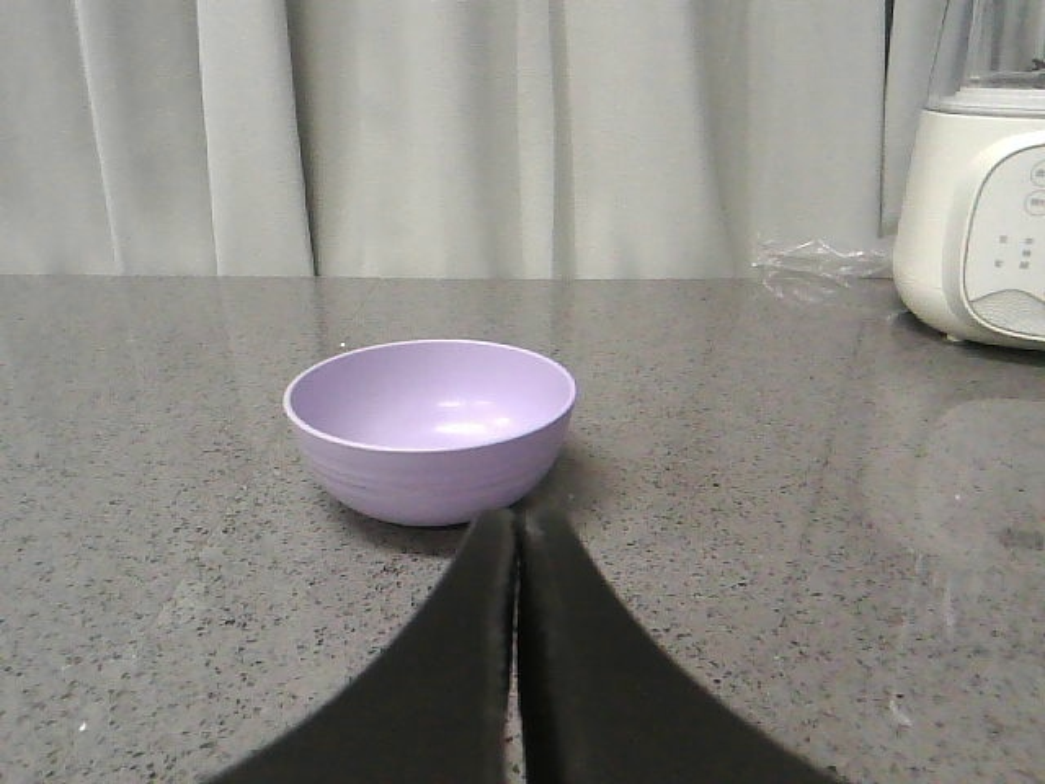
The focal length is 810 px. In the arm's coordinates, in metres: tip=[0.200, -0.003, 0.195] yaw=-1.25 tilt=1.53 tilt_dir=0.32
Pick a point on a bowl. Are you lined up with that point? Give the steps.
Bowl: pixel (430, 428)
Where the gripper would land if it went straight down: below the picture
Gap right in the picture ~ -0.042 m
Gap up in the picture ~ 0.279 m
Picture right, in the arm's axes = (cos(yaw), sin(yaw)) = (cos(-1.25), sin(-1.25)) = (0.315, -0.949)
Picture up, in the arm's axes = (-sin(yaw), cos(yaw)) = (0.949, 0.315)
Move = gap right * picture right + gap up * picture up = -0.042 * (0.315, -0.949) + 0.279 * (0.949, 0.315) = (0.252, 0.128) m
Target = tip + move = (0.200, -0.003) + (0.252, 0.128) = (0.452, 0.125) m
Length of the move = sqrt(0.252**2 + 0.128**2) = 0.283 m
Lined up (within 0.02 m)? 0.283 >= 0.02, so no
